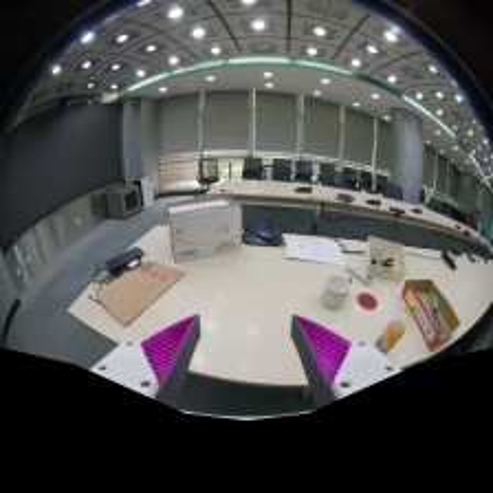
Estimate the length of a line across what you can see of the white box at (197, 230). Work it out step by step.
Physical size ≈ 31.6 cm
Endpoints: (169, 234), (241, 225)
Size in pixels = √((241 - 169)² + (234 - 225)²) = 73 px
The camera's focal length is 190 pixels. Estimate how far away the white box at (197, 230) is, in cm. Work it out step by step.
Depth = focal length · physical size / size in pixels = 190 · 31.6 / 73 = 82.2 cm
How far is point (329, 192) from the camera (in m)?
2.23
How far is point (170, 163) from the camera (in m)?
4.93
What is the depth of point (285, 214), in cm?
319.4
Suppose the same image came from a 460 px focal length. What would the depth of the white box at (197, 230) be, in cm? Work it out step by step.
Depth = focal length · physical size / size in pixels = 460 · 31.6 / 73 = 199.1 cm
